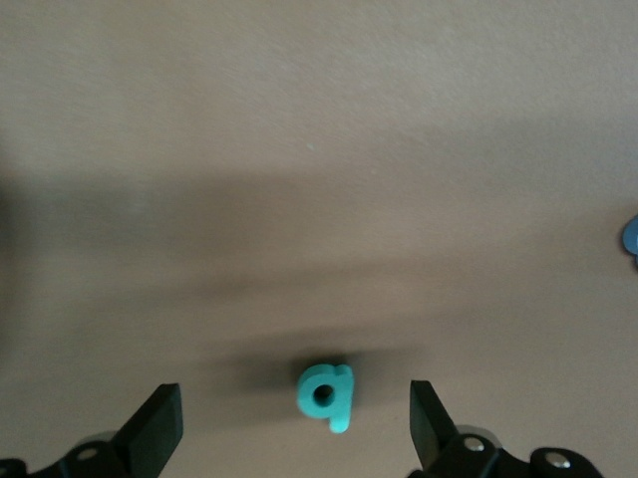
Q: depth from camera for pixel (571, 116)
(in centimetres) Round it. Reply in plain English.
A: Depth: 16 cm.
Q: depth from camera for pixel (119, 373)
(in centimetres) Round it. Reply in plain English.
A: Depth: 17 cm.
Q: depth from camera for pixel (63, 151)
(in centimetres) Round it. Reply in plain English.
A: Depth: 14 cm.
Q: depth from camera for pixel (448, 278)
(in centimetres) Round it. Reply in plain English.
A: Depth: 17 cm.
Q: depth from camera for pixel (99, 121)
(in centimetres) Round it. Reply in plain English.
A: Depth: 14 cm.
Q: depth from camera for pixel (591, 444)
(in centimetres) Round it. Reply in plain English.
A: Depth: 20 cm.
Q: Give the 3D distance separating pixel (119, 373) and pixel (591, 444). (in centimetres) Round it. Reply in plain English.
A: My estimate is 24 cm.
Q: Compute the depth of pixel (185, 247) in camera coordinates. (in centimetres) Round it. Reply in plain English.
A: About 15 cm.
